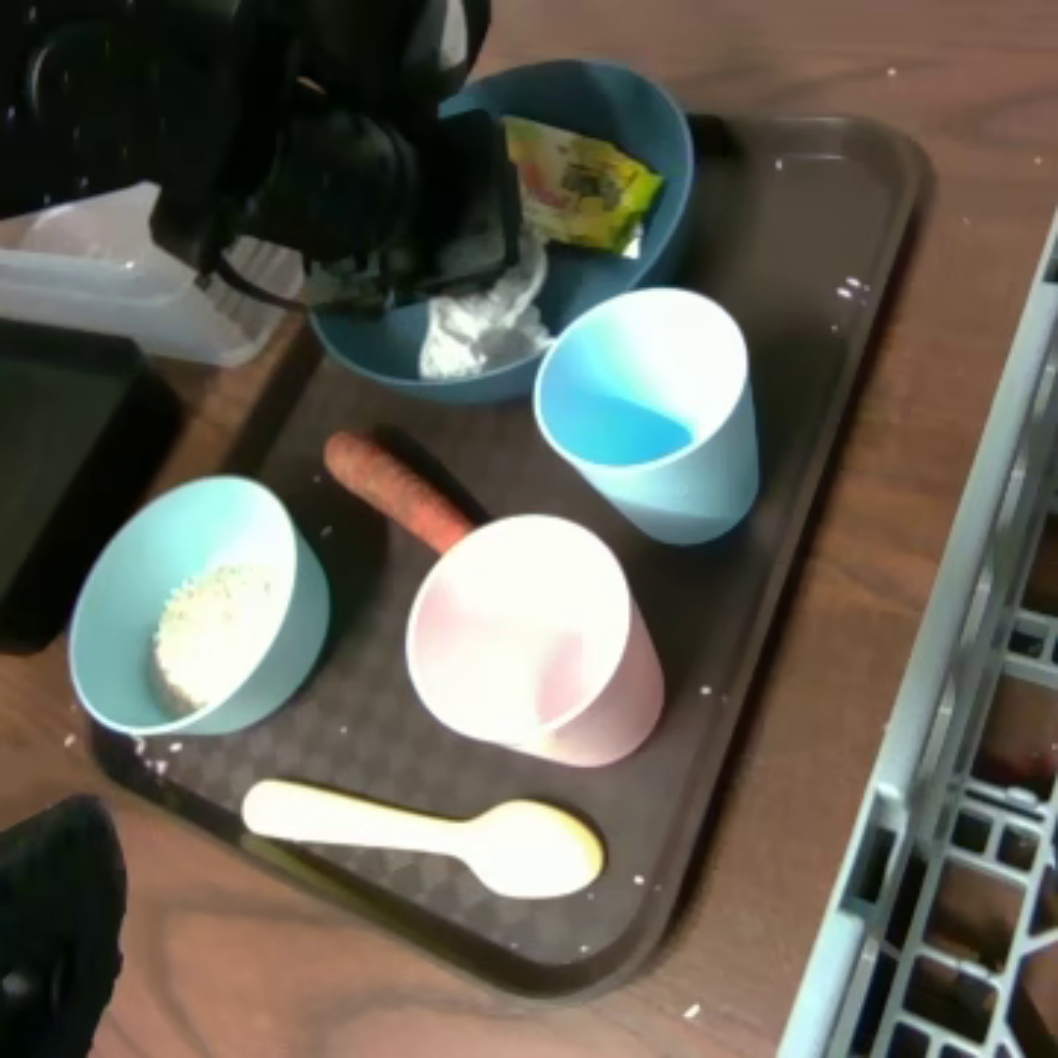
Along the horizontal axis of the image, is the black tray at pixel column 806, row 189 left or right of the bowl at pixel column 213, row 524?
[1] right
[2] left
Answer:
[1]
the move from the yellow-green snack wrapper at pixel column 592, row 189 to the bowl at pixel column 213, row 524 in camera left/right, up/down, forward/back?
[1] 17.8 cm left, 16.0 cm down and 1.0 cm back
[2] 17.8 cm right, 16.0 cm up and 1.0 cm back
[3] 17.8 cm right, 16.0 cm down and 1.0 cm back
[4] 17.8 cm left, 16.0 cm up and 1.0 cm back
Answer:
[1]
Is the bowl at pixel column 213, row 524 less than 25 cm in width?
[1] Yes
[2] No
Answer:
[1]
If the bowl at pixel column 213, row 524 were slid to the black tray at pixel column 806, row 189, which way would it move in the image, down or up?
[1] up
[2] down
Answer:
[1]
